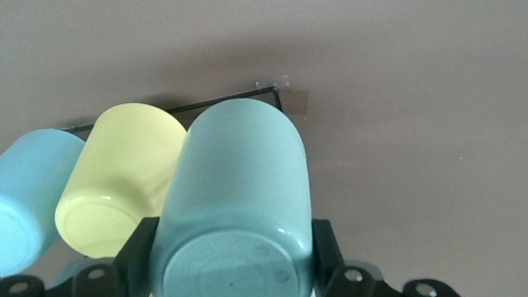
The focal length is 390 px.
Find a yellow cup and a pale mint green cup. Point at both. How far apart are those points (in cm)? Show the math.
Yellow cup: pixel (118, 183), depth: about 21.5 cm
Pale mint green cup: pixel (232, 254), depth: about 12.2 cm
Difference in the image plane: about 7.1 cm
Depth difference = 21.5 - 12.2 = 9.3 cm
Straight-line distance = sqrt(difference in the image plane^2 + depth difference^2) = sqrt(7.1^2 + 9.3^2) = 11.7 cm
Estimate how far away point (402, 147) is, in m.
0.366
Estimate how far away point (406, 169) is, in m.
0.372
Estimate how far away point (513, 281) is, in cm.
40.2
